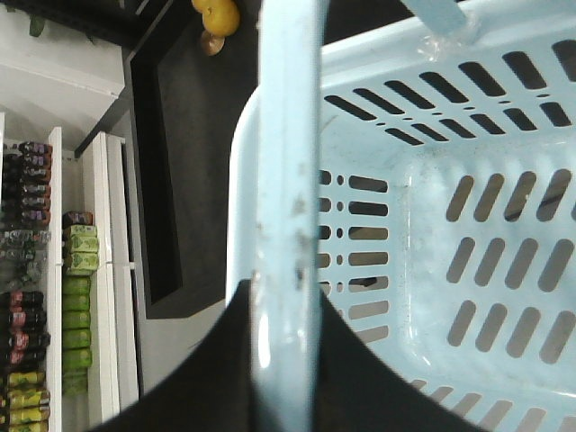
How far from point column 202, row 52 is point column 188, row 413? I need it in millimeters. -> Estimated: 1089 mm.
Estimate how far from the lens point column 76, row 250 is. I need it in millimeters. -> Around 2470 mm.
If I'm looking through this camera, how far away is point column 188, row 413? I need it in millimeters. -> 61 mm, roughly.
